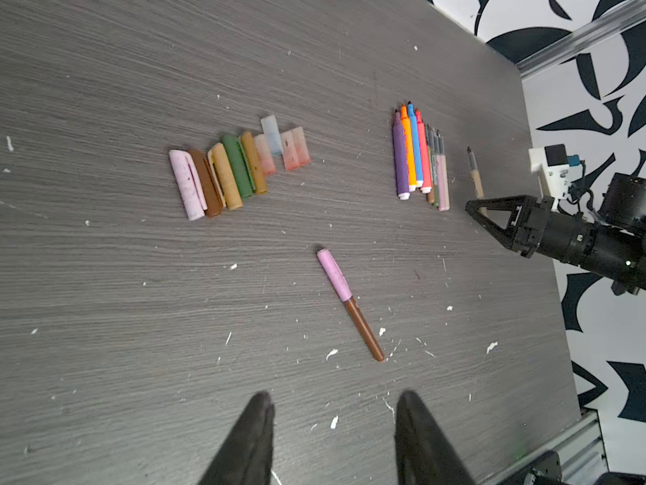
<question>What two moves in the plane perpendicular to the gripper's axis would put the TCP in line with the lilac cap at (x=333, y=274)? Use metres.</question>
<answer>You'd move 0.004m to the right and 0.135m down.</answer>
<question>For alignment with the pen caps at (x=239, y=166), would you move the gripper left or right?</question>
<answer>The pen caps at (x=239, y=166)? left.</answer>
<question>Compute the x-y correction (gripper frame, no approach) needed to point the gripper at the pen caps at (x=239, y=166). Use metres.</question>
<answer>Shift 0.084m to the left and 0.025m down.</answer>
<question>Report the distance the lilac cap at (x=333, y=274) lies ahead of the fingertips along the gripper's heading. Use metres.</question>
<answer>I'd say 0.247m.</answer>
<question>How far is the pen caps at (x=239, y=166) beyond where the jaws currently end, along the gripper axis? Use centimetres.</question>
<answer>25.5cm from the fingertips.</answer>
